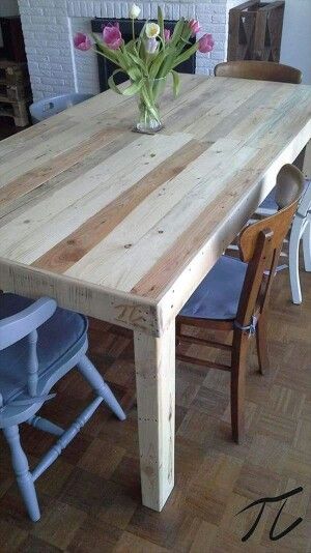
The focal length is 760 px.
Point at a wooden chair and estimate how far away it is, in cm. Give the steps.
Location: (241, 297)
Endpoints: (234, 440), (284, 167)
Span in the image = sqrt((284 - 234)^2 + (440 - 167)^2) = 278 px
Physical span: about 87.0 cm
Distance from the camera = focal length * physical span / span in the image = 760 * 87.0 / 278 = 237.8 cm
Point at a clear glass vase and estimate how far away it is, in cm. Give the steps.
Location: (150, 106)
Endpoints: (147, 134), (153, 79)
Span in the image = sqrt((153 - 147)^2 + (134 - 79)^2) = 55 px
Physical span: about 19.9 cm
Distance from the camera = focal length * physical span / span in the image = 760 * 19.9 / 55 = 275.0 cm
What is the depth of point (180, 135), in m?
2.740
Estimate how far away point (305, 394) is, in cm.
268.9
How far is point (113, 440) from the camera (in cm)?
254.0
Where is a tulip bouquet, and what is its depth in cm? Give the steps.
Location: (147, 60)
Endpoints: (108, 82), (200, 29)
Span in the image = sqrt((200 - 108)^2 + (82 - 29)^2) = 106 px
Physical span: about 36.8 cm
Distance from the camera = focal length * physical span / span in the image = 760 * 36.8 / 106 = 263.8 cm
